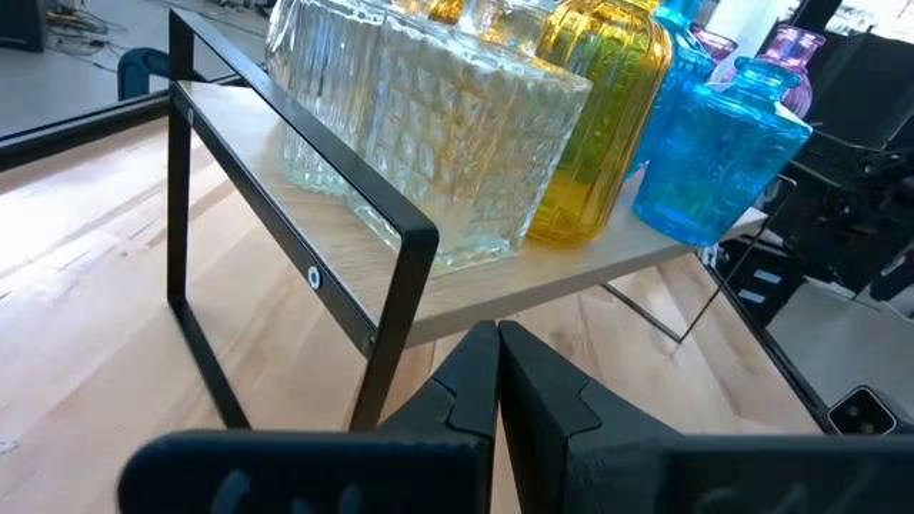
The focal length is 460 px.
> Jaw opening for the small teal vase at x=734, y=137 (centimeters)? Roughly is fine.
Approx. 6 centimeters.
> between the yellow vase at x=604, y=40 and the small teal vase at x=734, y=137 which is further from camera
The small teal vase.
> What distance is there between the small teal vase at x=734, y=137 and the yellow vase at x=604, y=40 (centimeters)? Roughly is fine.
Approx. 12 centimeters.
